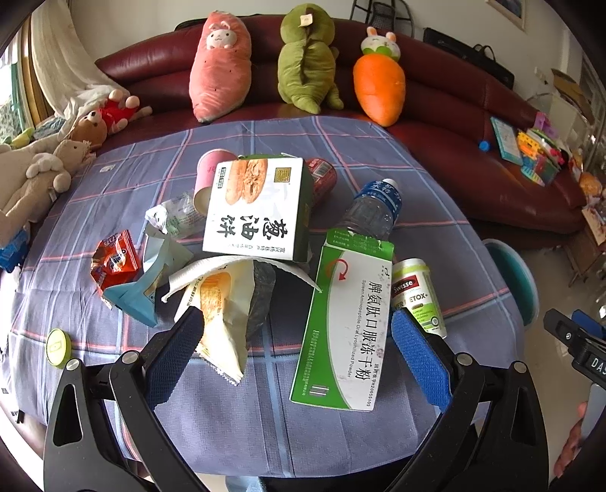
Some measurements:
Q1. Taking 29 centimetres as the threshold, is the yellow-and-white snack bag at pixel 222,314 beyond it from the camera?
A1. No.

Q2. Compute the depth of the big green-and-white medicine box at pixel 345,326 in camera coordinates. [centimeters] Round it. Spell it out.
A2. Nineteen centimetres.

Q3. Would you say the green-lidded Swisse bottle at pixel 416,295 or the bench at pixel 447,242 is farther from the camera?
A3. The bench.

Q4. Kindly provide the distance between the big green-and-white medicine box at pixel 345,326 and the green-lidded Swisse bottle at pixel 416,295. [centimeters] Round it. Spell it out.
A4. Eight centimetres.

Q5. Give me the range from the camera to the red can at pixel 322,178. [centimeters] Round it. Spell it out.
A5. Thirty-one centimetres.

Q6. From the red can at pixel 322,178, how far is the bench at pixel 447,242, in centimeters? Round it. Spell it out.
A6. Twenty-two centimetres.

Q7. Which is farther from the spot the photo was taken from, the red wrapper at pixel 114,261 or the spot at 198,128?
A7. The spot at 198,128.

